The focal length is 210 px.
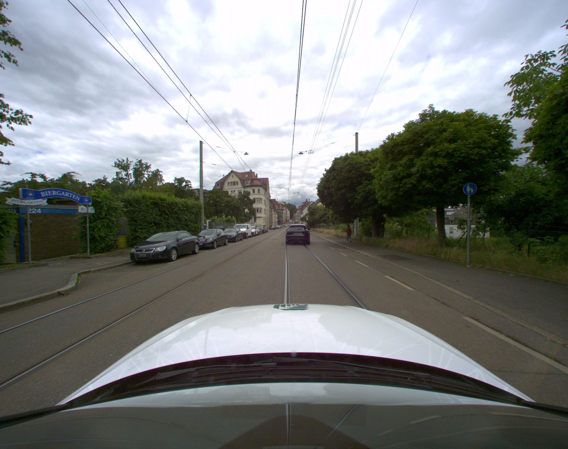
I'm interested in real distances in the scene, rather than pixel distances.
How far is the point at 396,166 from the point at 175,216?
1593cm

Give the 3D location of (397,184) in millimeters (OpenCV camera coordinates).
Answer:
(4498, -1557, 8697)

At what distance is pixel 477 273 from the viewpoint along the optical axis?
642 cm

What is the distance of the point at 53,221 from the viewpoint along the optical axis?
1103 centimetres

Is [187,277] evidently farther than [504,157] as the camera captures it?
No

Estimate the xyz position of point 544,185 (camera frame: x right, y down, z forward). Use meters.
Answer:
(6.41, -0.93, 5.32)

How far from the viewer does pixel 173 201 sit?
55.0 feet

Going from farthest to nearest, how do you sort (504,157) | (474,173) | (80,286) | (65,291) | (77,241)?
(77,241), (474,173), (504,157), (80,286), (65,291)

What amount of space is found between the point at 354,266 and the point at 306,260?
7.30ft

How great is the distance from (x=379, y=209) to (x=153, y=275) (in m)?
12.9

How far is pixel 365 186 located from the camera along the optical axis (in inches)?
539

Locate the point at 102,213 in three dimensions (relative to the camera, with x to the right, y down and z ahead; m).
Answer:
(-9.28, -0.48, 10.64)

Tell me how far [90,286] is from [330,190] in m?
13.6

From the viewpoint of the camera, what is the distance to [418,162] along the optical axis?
25.1 ft

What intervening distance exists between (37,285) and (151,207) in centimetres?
947

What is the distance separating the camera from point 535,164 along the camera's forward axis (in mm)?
4822

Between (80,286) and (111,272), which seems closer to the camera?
(80,286)

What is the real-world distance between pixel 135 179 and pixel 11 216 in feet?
249

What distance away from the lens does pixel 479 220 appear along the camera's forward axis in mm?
13966

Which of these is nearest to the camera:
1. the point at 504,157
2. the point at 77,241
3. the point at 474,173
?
the point at 504,157

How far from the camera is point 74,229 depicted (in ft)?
39.3

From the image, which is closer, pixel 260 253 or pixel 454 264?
pixel 454 264

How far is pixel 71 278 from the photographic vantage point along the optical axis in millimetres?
6438
